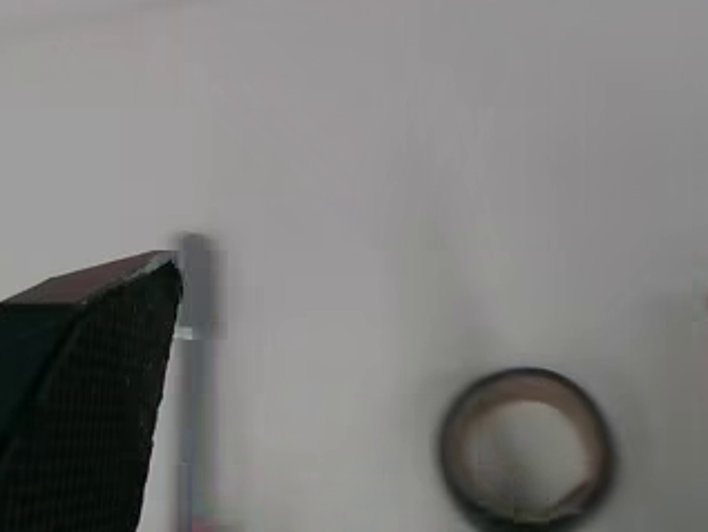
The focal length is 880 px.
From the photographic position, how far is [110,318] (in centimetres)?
8.2

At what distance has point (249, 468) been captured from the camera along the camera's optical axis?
22.2cm

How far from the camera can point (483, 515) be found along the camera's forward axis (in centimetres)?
20.8

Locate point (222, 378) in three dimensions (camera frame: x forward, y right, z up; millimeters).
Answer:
(235, -34, -29)

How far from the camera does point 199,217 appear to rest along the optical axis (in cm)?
26.7

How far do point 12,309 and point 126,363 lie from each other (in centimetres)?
1.4

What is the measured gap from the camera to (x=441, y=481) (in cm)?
21.5

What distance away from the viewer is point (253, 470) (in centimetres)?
22.1

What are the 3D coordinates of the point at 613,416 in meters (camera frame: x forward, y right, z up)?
(0.219, 0.065, -0.038)

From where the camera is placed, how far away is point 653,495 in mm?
206

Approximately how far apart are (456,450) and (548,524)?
0.091 feet

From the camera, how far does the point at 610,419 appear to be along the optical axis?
0.22m

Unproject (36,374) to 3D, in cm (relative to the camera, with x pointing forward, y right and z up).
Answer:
(6.9, -2.4, -0.8)

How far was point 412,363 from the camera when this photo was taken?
23.3cm
